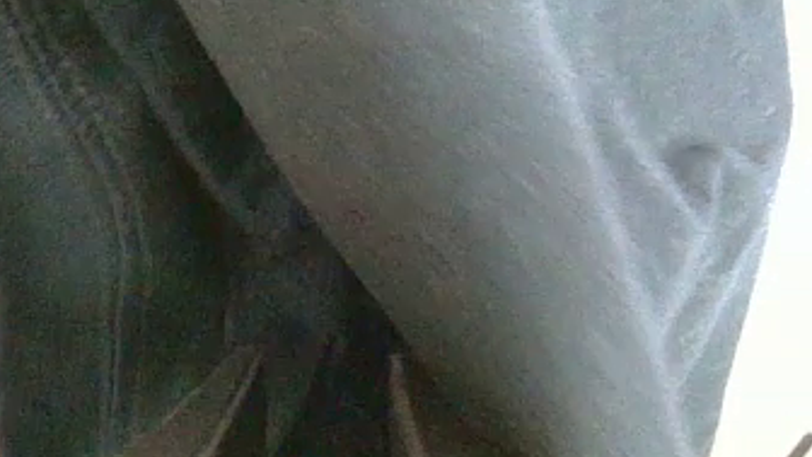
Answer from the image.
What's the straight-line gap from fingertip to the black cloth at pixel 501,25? 6.7 centimetres
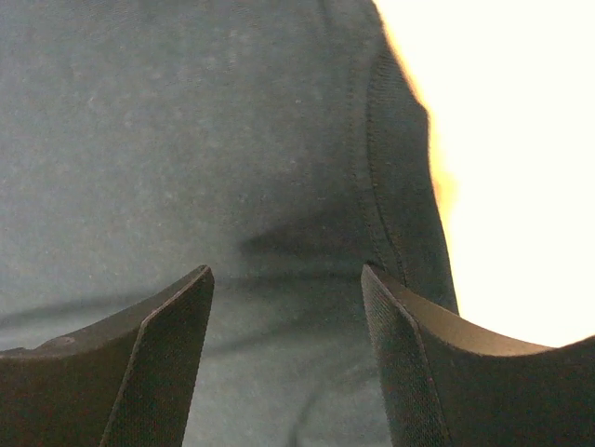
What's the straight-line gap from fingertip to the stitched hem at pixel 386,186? 5.2 centimetres
